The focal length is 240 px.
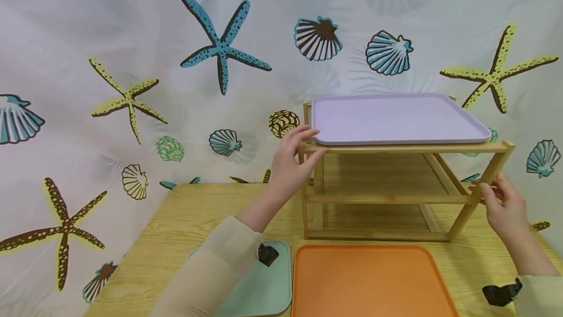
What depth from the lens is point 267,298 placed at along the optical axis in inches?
19.26

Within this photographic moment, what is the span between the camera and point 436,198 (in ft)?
1.538

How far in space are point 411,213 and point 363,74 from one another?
406 mm

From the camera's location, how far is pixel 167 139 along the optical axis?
0.716 metres

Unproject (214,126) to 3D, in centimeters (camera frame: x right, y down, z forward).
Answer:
(-17.5, -9.3, 64.4)

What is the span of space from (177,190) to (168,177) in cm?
5.9

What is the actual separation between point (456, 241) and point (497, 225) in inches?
7.01

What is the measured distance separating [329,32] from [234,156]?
44.2 centimetres

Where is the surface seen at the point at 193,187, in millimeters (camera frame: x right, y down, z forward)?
(-286, 105, 810)

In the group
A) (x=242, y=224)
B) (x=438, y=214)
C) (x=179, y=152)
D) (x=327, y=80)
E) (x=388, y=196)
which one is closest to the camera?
(x=242, y=224)

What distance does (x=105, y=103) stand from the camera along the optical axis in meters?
0.527

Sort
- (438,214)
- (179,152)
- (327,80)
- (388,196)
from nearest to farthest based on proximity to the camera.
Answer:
(388,196) < (327,80) < (438,214) < (179,152)

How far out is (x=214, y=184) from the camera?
0.807 m

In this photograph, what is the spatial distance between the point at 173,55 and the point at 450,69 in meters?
0.604

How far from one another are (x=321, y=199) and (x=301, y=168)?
155 millimetres

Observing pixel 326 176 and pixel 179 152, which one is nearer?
pixel 326 176

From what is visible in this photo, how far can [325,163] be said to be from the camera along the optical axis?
1.964ft

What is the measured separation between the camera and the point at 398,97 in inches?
20.74

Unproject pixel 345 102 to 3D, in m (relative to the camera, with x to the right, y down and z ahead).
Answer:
(0.143, -0.136, 0.522)

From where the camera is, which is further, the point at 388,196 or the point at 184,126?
the point at 184,126

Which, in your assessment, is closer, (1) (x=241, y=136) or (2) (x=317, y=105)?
(2) (x=317, y=105)

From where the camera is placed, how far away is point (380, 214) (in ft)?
2.006

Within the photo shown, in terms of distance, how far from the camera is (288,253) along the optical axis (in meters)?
0.560
